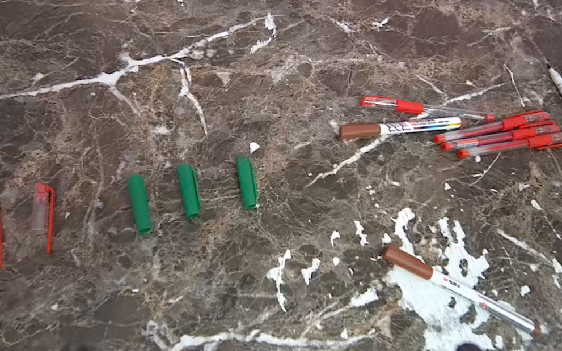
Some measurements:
Is the separation between the spot at [36, 340] and the camera under 13 centimetres? Return a boolean.
Answer: False
In terms of depth, which comes first from the camera: the brown-capped marker at pixel [396, 129] or the spot at [88, 337]?
Answer: The spot at [88, 337]
Who's farther from the camera here, the spot at [301, 163] or the spot at [18, 206]?
Answer: The spot at [301, 163]
Check whether the distance from the camera to the spot at [489, 83] exceeds 22 centimetres. Return a boolean.
Answer: True
The spot at [63, 65] is how far from the camera in centimeters? Roughly is fine. Spell it out.
Answer: Thirty-three centimetres
